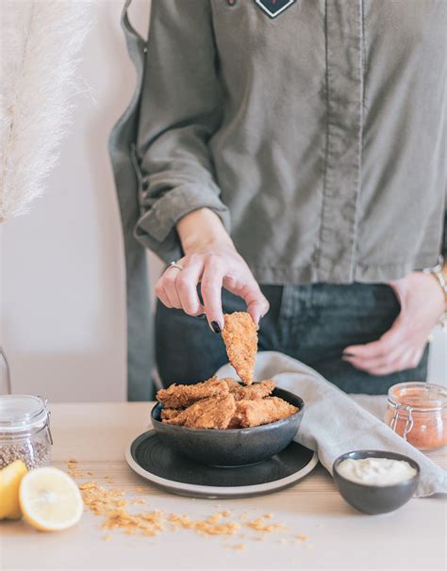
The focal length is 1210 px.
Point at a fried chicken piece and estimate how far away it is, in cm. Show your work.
Position in the image: (240, 343)
Opposite edges: (236, 311), (247, 383)
Size in pixels = sqrt((247 - 236)^2 + (383 - 311)^2) = 73 px
True size ≈ 8.5 cm
Depth = focal length * true size / size in pixels = 1210 * 8.5 / 73 = 140.9 cm
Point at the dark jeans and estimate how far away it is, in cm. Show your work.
Position in the image: (291, 334)
Opposite edges: (156, 342), (427, 346)
Size in pixels = sqrt((427 - 156)^2 + (346 - 342)^2) = 271 px
True size ≈ 39.0 cm
Depth = focal length * true size / size in pixels = 1210 * 39.0 / 271 = 174.1 cm
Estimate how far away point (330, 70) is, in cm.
161.2
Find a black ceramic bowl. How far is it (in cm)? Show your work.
Position in the image: (233, 437)
Opposite edges: (165, 443), (297, 430)
Size in pixels = sqrt((297 - 165)^2 + (443 - 430)^2) = 133 px
True size ≈ 14.2 cm
Depth = focal length * true size / size in pixels = 1210 * 14.2 / 133 = 129.2 cm
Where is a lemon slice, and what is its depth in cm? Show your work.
Position in the image: (50, 499)
Opposite edges: (26, 474), (73, 525)
Size in pixels = sqrt((73 - 26)^2 + (525 - 474)^2) = 69 px
True size ≈ 6.9 cm
Depth = focal length * true size / size in pixels = 1210 * 6.9 / 69 = 121.0 cm
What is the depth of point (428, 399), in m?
1.446
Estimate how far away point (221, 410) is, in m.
1.301
